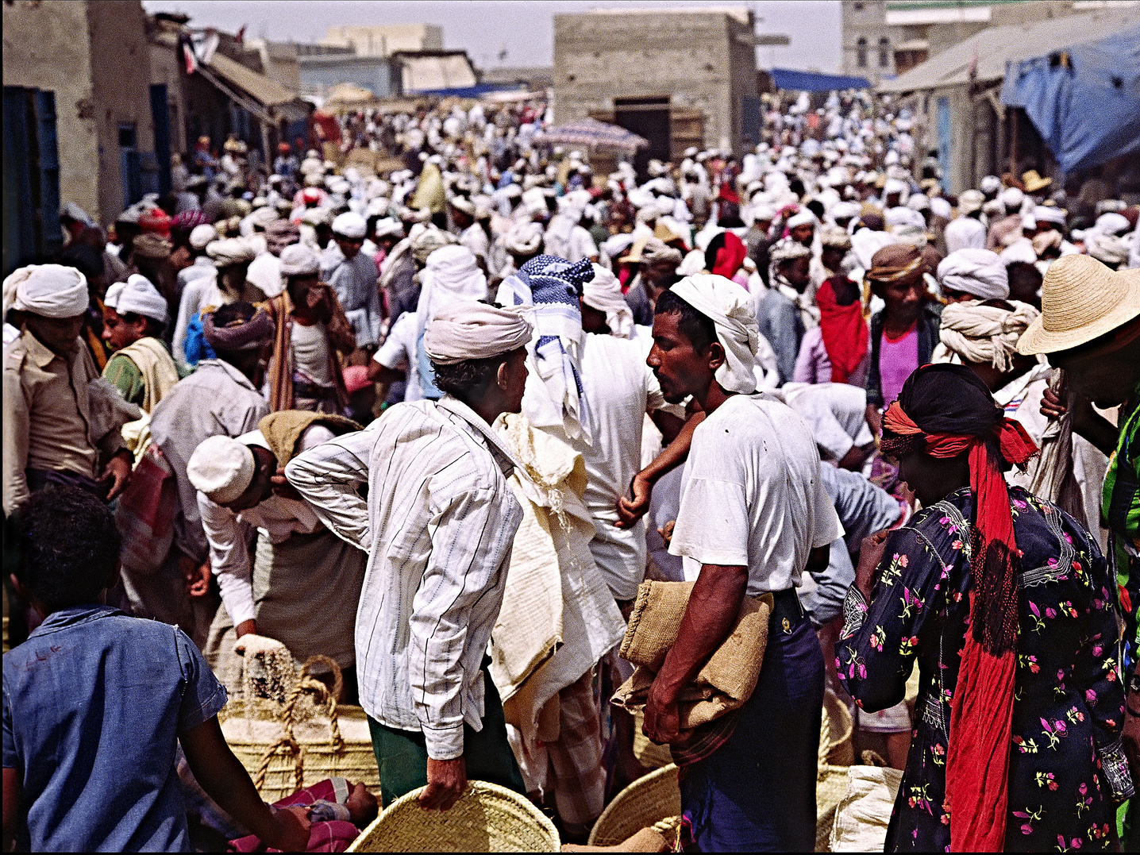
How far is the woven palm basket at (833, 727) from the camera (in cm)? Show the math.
Edge pixels: (831, 688), (829, 765)
Physical span ≈ 23.9 cm
Span in pixels = √((831 - 829)² + (765 - 688)²) = 77 px
Focal length ≈ 1300 px
Distance from the camera = focal length × physical span / span in pixels = 1300 × 23.9 / 77 = 403.5 cm
